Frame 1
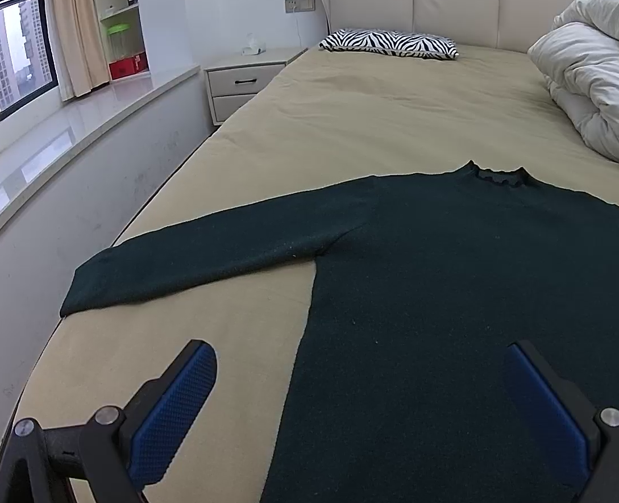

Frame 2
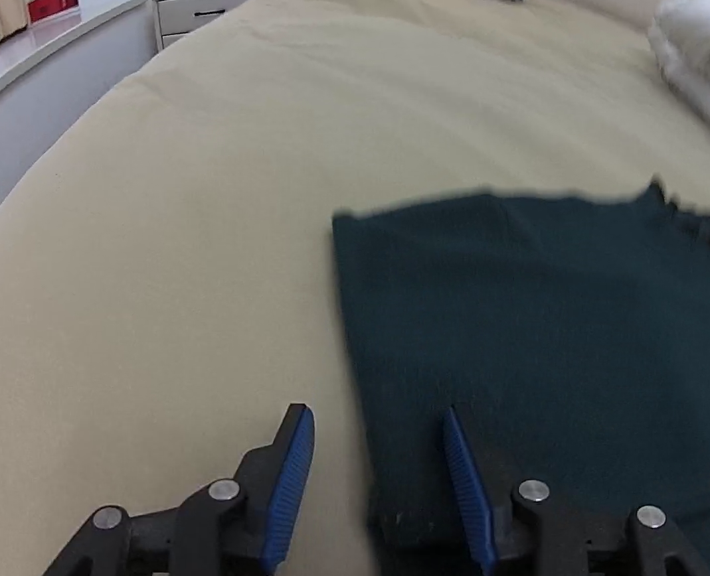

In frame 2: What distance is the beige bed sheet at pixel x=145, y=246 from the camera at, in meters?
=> 0.179m.
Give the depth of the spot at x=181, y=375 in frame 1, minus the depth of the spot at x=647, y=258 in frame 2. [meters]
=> -0.096m.
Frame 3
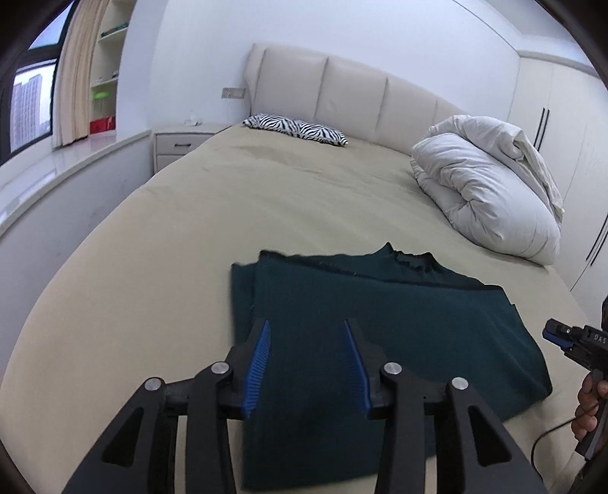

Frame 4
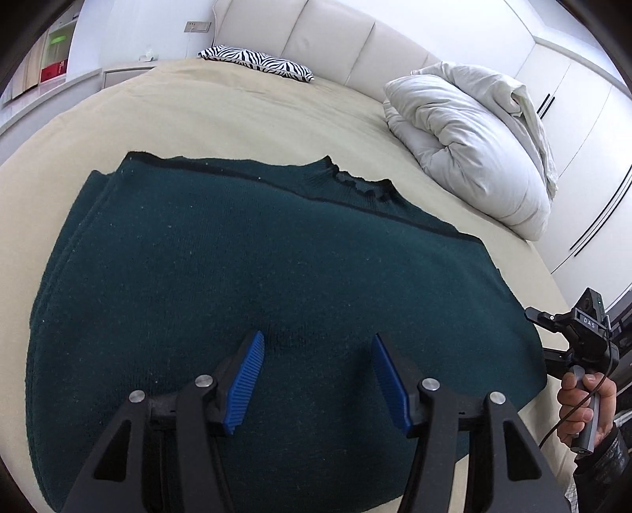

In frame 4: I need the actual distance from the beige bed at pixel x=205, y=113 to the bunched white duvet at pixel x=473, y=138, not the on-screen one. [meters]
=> 0.513m.
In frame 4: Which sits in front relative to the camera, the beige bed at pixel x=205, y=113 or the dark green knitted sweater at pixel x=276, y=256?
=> The dark green knitted sweater.
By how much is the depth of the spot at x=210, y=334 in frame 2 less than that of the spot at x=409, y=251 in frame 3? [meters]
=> 0.245m.
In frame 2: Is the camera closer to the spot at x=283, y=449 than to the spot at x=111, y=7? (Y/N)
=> Y.
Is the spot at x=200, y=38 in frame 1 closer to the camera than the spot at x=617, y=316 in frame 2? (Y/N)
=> N.
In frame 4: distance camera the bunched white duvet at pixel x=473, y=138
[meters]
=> 0.380m.
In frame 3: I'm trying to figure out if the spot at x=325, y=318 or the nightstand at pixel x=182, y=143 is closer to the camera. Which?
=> The spot at x=325, y=318.
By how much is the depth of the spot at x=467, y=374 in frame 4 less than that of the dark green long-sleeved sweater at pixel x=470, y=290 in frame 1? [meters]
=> 0.157m.
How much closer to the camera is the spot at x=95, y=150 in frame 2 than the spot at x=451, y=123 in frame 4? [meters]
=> 0.175m.
